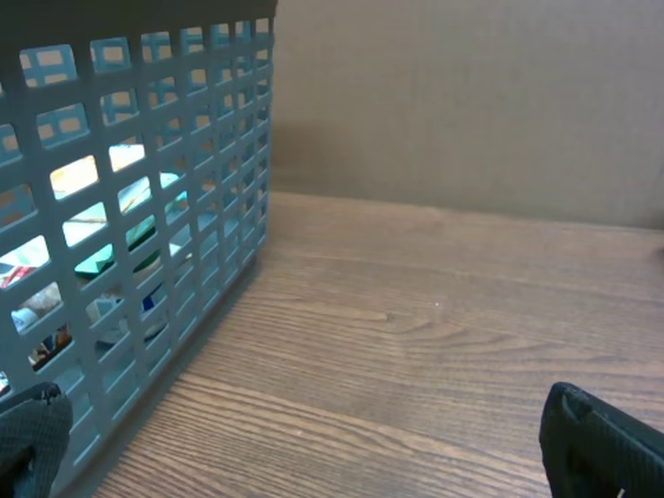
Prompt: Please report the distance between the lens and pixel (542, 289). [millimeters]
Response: Depth: 469mm.

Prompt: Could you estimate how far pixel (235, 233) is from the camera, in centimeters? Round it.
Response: Roughly 39cm from the viewpoint.

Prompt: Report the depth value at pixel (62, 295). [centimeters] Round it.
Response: Pixel (62, 295) sits about 20cm away.

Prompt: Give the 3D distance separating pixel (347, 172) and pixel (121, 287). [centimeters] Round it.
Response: Looks like 48cm.

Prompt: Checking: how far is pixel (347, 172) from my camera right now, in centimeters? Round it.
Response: I'd say 68cm.

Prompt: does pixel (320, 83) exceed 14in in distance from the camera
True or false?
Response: True

